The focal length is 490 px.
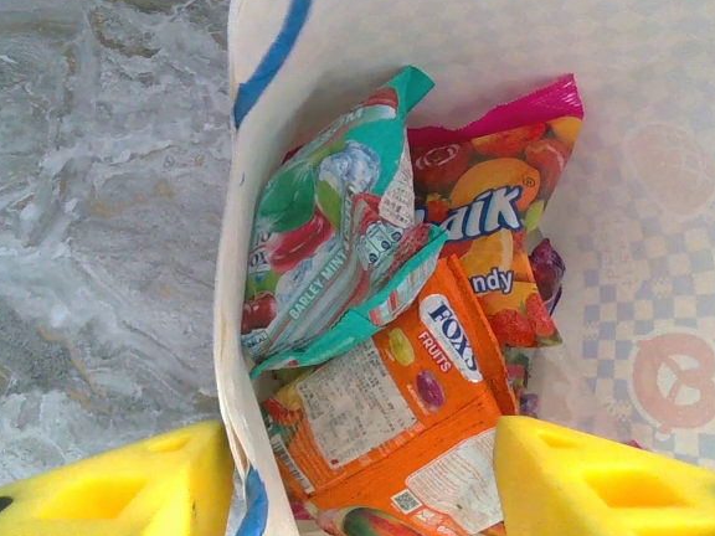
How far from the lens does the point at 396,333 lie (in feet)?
0.763

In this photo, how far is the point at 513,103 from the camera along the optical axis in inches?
10.55

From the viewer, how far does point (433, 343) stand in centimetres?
22.3

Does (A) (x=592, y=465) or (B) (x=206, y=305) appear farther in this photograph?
(B) (x=206, y=305)

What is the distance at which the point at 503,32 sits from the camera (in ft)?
0.690

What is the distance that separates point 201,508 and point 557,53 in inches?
9.29

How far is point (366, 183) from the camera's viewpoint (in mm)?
220

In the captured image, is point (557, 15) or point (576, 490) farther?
point (557, 15)

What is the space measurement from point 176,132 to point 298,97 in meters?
0.156

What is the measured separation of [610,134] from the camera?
27.9 centimetres

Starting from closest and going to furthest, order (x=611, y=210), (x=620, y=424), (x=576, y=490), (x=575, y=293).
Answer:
(x=576, y=490), (x=620, y=424), (x=611, y=210), (x=575, y=293)

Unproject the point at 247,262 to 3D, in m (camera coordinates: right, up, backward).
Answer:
(-0.056, 0.003, -0.250)

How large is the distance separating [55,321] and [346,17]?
265 mm

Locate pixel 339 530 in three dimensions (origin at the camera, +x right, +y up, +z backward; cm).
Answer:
(-1.0, -14.4, -26.7)

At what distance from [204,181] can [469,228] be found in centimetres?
21.0

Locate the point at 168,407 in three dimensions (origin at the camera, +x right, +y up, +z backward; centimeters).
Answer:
(-12.7, -9.4, -32.7)

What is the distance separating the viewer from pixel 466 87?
0.258 meters

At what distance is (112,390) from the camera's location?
0.319 m

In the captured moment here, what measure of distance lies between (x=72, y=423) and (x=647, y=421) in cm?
34.5

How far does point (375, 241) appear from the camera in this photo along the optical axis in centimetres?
19.9

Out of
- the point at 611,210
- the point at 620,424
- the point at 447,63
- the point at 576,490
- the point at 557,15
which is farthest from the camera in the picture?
the point at 611,210

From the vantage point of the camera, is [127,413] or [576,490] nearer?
[576,490]

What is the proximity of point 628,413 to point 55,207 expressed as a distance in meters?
0.384
